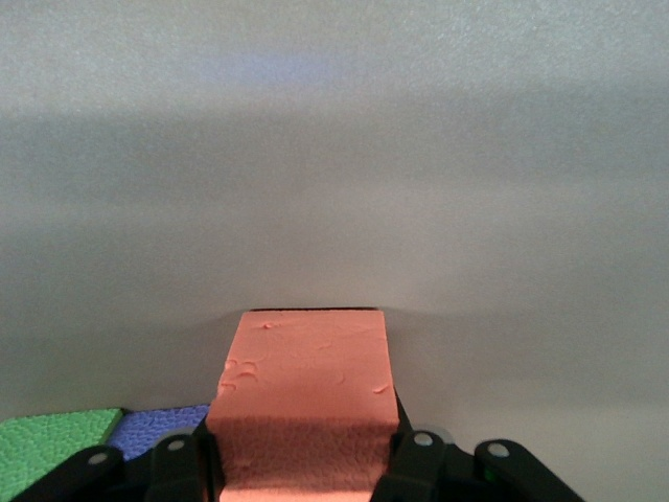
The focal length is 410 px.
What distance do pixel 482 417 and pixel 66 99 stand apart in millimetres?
224

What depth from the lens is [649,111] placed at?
144mm

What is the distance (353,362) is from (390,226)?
0.055m

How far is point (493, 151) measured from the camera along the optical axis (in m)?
0.150

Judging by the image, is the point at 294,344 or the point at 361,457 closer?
the point at 361,457

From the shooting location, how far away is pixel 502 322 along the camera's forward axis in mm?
178

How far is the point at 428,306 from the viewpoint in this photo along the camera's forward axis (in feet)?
0.573

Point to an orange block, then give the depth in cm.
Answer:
(302, 403), 12.0 cm

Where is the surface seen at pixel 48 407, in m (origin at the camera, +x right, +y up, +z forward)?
(-0.142, -0.076, 0.198)

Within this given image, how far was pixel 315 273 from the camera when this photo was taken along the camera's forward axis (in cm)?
16.7

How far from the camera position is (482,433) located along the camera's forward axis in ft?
0.666

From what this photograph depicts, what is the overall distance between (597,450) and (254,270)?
0.198 meters

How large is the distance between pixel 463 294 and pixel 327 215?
68 mm

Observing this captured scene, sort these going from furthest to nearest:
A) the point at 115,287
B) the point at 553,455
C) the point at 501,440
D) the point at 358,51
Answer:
1. the point at 553,455
2. the point at 115,287
3. the point at 358,51
4. the point at 501,440

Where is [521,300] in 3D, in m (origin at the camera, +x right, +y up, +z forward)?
(0.079, -0.021, 0.174)

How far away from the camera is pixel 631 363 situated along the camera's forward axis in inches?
7.34

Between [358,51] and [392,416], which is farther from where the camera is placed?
[358,51]

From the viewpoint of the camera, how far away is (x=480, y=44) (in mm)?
137
